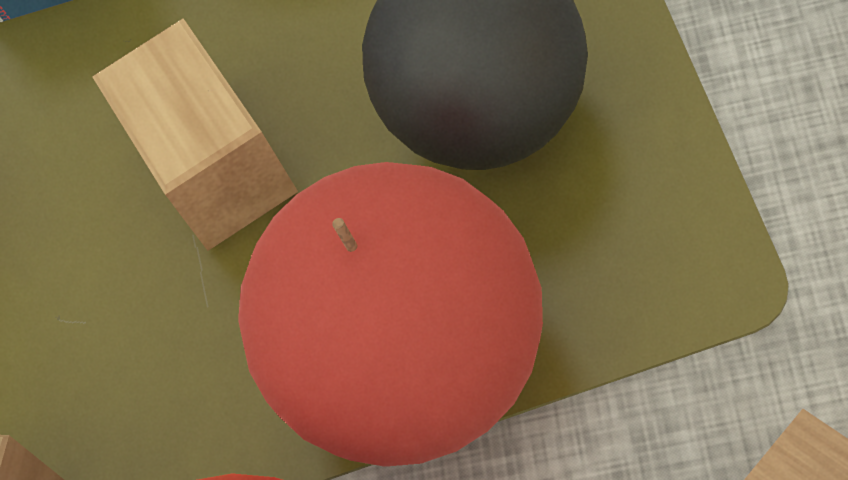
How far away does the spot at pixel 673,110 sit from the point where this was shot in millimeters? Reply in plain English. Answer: That's 407 millimetres.
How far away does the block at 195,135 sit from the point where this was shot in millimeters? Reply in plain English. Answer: That's 400 millimetres.
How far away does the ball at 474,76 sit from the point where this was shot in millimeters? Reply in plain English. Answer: That's 368 millimetres.
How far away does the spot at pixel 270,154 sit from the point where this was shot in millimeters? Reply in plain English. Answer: That's 405 millimetres.
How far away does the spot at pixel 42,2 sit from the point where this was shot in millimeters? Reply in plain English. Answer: That's 477 millimetres.
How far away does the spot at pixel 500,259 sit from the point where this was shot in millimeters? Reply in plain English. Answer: That's 340 millimetres.
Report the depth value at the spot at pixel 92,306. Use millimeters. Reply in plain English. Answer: Looks like 422 millimetres.
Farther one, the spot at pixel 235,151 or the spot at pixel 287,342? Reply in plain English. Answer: The spot at pixel 235,151, I'd say.
